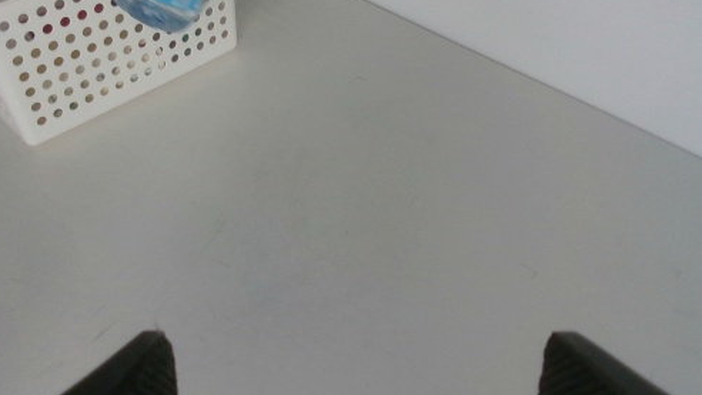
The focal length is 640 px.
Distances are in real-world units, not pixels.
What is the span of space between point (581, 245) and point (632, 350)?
3.73 inches

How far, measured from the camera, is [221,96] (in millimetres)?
649

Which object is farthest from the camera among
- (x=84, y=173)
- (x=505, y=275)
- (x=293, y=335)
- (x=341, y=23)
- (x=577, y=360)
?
(x=341, y=23)

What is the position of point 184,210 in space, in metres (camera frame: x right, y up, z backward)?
(-0.141, -0.011, -0.541)

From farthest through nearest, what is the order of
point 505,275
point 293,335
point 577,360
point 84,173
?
point 84,173, point 505,275, point 293,335, point 577,360

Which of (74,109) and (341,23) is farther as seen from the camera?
(341,23)

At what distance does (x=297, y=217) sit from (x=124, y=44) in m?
0.228

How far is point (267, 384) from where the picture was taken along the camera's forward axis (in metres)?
0.434

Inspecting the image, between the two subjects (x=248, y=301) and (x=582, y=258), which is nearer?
(x=248, y=301)

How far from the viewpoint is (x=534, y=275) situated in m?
0.504

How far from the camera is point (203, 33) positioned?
2.133ft

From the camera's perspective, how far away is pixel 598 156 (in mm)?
599

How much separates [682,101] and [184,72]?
47.2cm

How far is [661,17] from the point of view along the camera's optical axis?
55.0 cm

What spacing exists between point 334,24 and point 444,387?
0.457m

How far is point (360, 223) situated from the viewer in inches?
21.11

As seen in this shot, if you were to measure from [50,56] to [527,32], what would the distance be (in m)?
0.440

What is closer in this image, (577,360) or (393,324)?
(577,360)

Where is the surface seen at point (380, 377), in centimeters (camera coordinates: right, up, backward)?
(2.0, -12.2, -44.0)

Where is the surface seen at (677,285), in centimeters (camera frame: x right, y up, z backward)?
(24.6, -6.7, -50.1)

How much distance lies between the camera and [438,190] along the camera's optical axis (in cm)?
56.4

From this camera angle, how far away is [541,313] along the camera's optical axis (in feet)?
1.576

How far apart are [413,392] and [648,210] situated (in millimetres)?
268
